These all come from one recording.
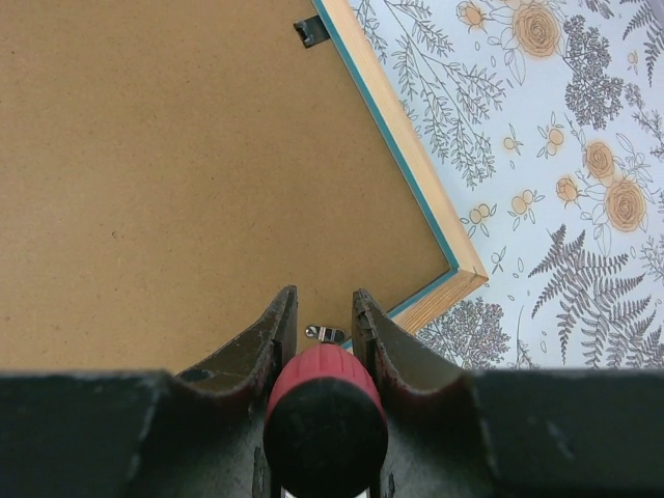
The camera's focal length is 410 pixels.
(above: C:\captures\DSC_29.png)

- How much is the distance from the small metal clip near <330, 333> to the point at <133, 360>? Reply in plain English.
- Around 0.10 metres.
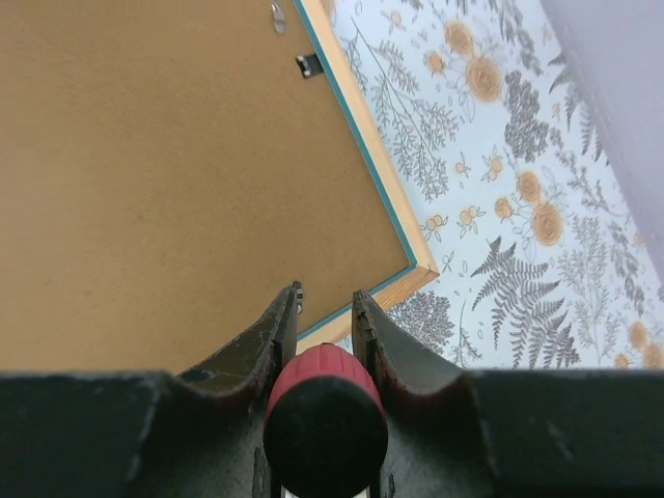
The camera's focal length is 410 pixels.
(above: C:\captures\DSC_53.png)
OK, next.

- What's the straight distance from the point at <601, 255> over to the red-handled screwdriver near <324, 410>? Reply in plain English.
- Approximately 0.44 metres.
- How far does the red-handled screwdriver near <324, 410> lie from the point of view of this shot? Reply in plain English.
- Roughly 0.07 metres from the viewpoint.
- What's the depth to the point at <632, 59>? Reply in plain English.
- Depth: 0.37 metres.
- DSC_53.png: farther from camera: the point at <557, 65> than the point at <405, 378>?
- Yes
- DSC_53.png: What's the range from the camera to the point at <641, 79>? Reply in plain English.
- 0.38 metres from the camera.
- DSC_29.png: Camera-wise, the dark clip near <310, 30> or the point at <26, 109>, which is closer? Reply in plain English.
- The point at <26, 109>, by the look of it.
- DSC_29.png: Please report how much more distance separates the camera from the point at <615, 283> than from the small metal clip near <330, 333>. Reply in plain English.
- I'd say 0.08 metres.
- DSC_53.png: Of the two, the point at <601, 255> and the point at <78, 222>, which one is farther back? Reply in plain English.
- The point at <601, 255>, by depth.
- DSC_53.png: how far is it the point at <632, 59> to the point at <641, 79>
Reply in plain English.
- Somewhere around 0.02 metres.
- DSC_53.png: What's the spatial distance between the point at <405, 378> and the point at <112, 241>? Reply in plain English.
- Best guess: 0.21 metres.
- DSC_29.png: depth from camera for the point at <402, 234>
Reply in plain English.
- The camera is 0.24 metres from the point at <402, 234>.
